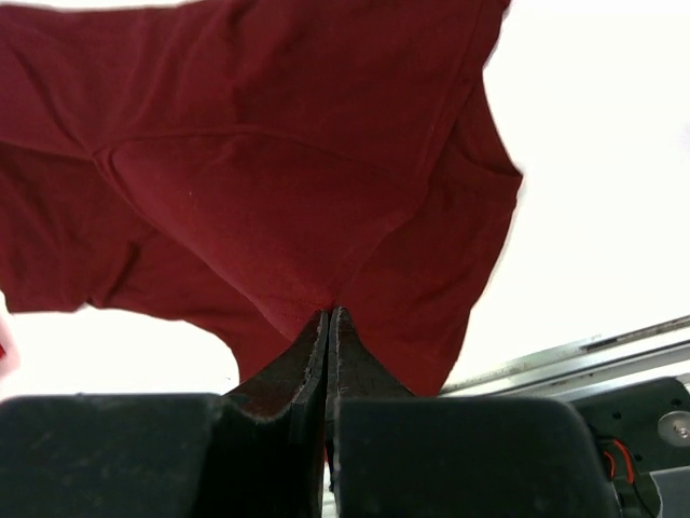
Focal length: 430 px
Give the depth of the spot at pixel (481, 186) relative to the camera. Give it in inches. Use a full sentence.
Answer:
Relative to the camera, the spot at pixel (481, 186) sits at a depth of 11.8 inches.
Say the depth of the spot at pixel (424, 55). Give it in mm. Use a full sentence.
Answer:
The spot at pixel (424, 55) lies at roughly 289 millimeters from the camera.
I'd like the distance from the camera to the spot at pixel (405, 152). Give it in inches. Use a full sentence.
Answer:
In camera coordinates, the spot at pixel (405, 152) has a depth of 12.4 inches.
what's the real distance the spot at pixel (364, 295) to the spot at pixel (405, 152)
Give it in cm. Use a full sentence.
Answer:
From the spot at pixel (364, 295) to the spot at pixel (405, 152) it is 12.4 centimeters.
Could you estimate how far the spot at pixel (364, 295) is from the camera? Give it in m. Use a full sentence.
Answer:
The spot at pixel (364, 295) is at a depth of 0.367 meters.
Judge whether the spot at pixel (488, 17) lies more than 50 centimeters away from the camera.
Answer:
no
